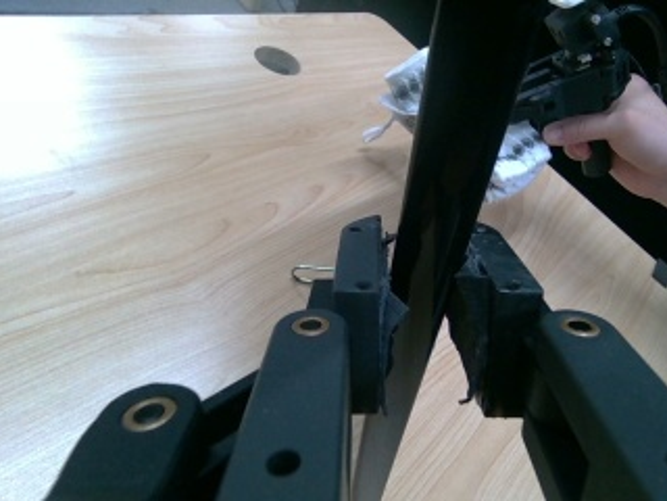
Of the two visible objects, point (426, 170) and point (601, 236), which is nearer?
point (426, 170)

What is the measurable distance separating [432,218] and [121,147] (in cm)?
30.6

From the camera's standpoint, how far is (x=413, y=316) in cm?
9.6

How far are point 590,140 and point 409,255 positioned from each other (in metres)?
0.358

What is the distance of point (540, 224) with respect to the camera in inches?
18.16

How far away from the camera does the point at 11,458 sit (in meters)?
0.203

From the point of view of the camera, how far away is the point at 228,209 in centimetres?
32.8

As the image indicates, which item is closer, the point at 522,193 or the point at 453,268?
the point at 453,268

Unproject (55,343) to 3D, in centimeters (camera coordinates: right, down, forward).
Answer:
(-13.8, 4.6, 23.7)

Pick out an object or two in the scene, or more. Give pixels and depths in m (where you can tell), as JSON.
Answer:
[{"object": "board", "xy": [451, 157], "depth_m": 0.075}, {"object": "small metal hook", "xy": [309, 272]}]

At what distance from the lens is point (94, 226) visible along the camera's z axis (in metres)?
0.284

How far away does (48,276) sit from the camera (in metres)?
0.257

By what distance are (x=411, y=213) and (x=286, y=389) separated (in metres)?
0.040

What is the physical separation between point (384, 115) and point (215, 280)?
0.927 feet

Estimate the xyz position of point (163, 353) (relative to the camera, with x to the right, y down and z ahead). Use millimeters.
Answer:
(-91, 55, 251)

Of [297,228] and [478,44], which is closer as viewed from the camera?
[478,44]

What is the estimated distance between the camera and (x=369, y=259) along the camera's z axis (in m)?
0.092

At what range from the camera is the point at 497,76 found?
6.5 cm
